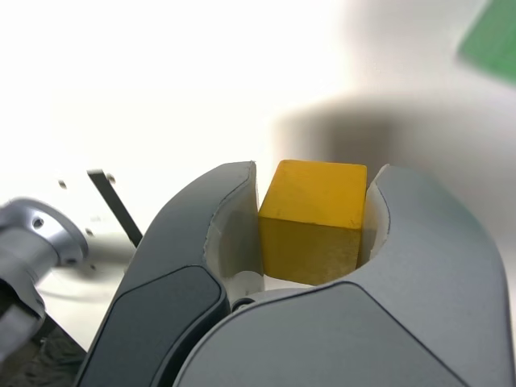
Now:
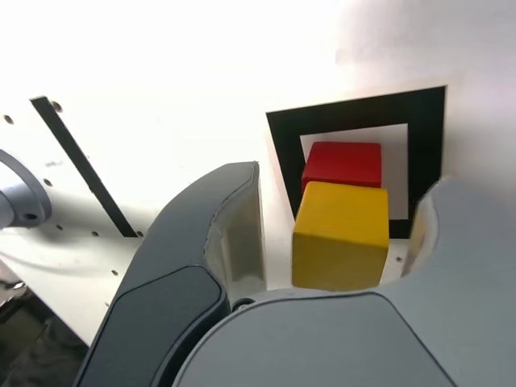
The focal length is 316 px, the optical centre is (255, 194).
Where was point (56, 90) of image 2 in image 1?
[112, 167]
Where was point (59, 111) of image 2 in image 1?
[112, 182]
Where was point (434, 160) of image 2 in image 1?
hidden
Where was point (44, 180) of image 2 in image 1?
[86, 229]
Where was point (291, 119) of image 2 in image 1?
hidden
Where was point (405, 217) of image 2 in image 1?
hidden
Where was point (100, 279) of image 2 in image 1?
hidden
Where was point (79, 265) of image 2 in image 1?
[105, 296]
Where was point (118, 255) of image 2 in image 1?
hidden
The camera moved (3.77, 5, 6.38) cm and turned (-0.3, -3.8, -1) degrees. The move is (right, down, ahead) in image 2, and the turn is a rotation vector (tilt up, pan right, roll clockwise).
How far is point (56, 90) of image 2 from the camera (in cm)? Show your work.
In image 1: (112, 167)
Lens distortion: small
Without the rotation = (112, 167) rotated by (0.3, 3.8, 1) degrees = (137, 164)
Disparity in x = 137 - 56 = 81 px
Pixels from centre = 137 - 255 = -118 px
Depth = (focal length * move right - pixels from centre * move ahead) / disparity = (316 * 3.77 - (-118) * 6.38) / 81 = (1191.32 - (-752.84)) / 81 = 1944.16 / 81 = 24.0 cm
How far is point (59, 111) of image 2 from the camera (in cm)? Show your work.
In image 1: (112, 182)
Lens distortion: small
Without the rotation = (112, 182) rotated by (0.3, 3.8, 1) degrees = (137, 178)
Disparity in x = 137 - 59 = 78 px
Pixels from centre = 137 - 255 = -118 px
Depth = (focal length * move right - pixels from centre * move ahead) / disparity = (316 * 3.77 - (-118) * 6.38) / 78 = (1191.32 - (-752.84)) / 78 = 1944.16 / 78 = 24.9 cm
